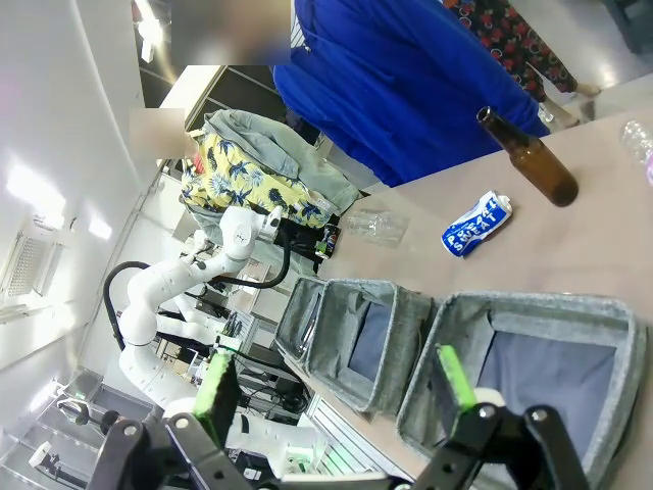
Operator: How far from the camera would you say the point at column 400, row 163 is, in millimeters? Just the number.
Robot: 915
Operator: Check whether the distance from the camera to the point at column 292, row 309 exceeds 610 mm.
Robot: Yes.
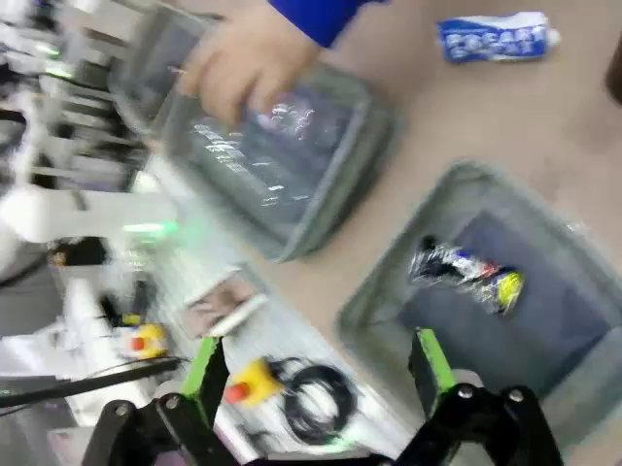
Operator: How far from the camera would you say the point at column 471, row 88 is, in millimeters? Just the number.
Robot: 347
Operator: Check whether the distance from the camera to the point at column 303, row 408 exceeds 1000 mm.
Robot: No.
